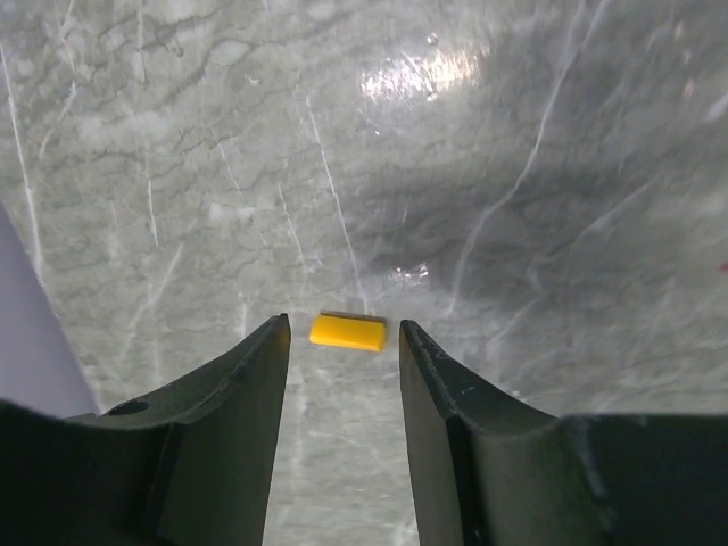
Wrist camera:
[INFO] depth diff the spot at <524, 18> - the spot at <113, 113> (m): -0.057
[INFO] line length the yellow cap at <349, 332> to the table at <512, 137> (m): 0.097
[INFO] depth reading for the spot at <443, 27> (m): 0.141
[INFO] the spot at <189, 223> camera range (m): 0.201
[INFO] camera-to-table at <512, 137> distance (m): 0.147
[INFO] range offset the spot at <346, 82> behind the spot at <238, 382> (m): 0.067
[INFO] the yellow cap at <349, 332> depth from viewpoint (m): 0.186
